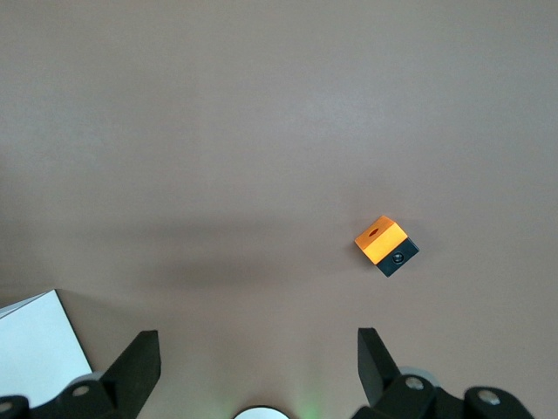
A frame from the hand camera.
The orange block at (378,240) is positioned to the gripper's right.
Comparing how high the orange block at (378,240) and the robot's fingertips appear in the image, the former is higher.
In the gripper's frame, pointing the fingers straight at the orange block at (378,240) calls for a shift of 0.176 m to the right and 0.035 m down.
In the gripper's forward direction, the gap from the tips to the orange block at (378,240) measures 0.390 m.
